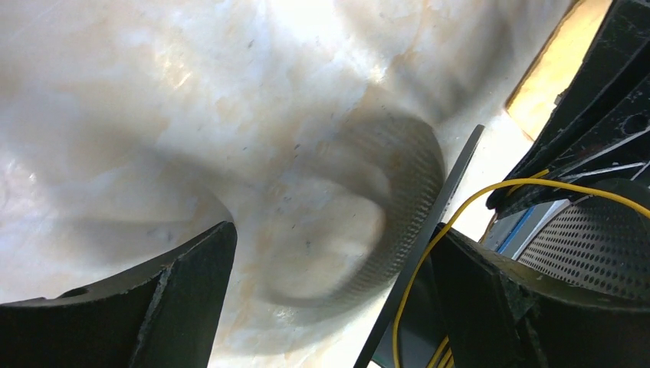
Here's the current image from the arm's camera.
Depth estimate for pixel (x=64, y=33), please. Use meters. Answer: roughly 0.087 m
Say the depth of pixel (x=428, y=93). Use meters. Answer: roughly 0.187 m
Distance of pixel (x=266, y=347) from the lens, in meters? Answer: roughly 0.220 m
